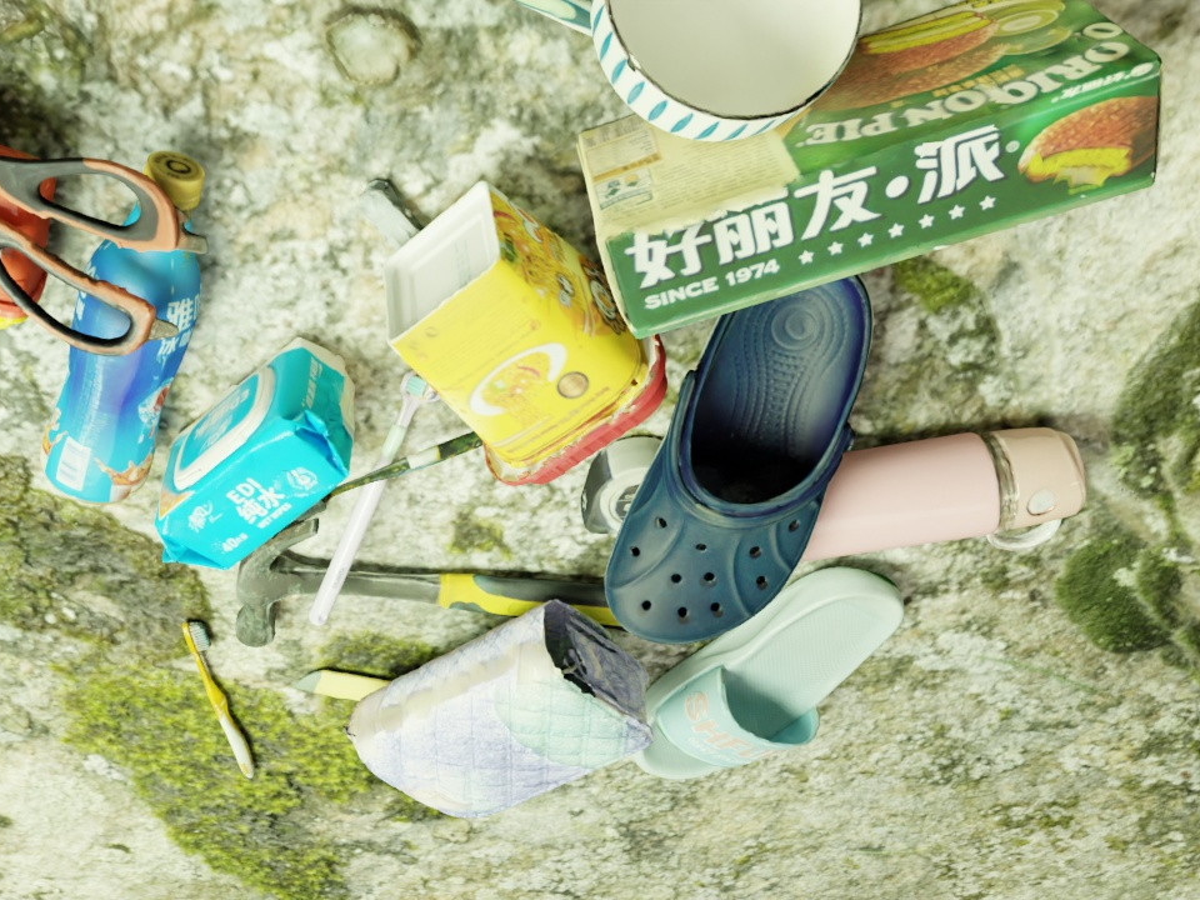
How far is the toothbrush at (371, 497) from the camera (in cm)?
72.2
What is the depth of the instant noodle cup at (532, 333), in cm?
60.1
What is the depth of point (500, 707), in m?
0.779
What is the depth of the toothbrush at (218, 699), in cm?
89.2
